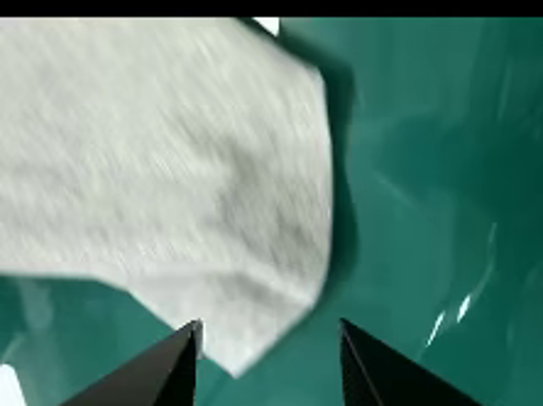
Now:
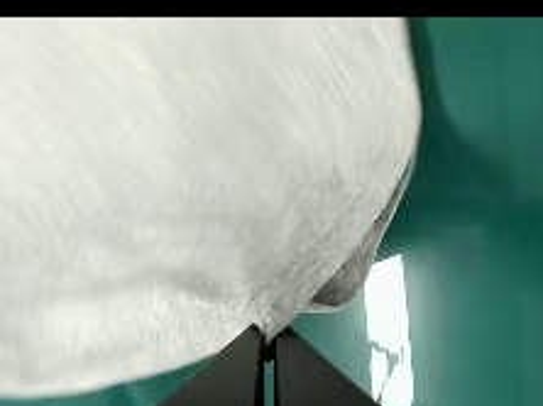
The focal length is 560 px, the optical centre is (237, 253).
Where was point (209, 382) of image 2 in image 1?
on the gripper
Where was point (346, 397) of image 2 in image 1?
on the gripper
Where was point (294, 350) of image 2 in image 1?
on the gripper
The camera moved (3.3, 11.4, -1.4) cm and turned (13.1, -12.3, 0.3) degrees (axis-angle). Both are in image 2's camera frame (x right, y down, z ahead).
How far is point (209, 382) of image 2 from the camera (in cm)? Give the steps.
Match in image 1: it moves with the camera, so can't triangulate
Depth by eye: about 12.2 cm
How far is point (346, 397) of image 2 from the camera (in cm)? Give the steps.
Match in image 1: it moves with the camera, so can't triangulate
Depth by eye: about 11.4 cm
